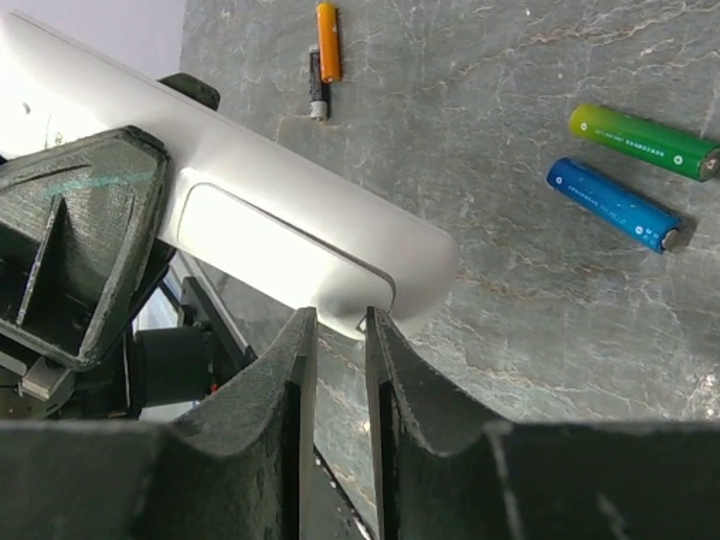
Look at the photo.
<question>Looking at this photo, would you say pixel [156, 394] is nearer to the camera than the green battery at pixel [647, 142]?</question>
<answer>no</answer>
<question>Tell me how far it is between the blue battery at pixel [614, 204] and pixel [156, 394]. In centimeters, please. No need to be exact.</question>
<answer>roughly 37 cm</answer>
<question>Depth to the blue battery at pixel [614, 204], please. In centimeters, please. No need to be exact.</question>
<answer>roughly 16 cm</answer>
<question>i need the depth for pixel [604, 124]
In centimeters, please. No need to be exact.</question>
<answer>roughly 16 cm</answer>
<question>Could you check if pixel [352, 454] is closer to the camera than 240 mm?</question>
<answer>no</answer>
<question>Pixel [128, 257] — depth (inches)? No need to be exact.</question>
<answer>roughly 6 in</answer>
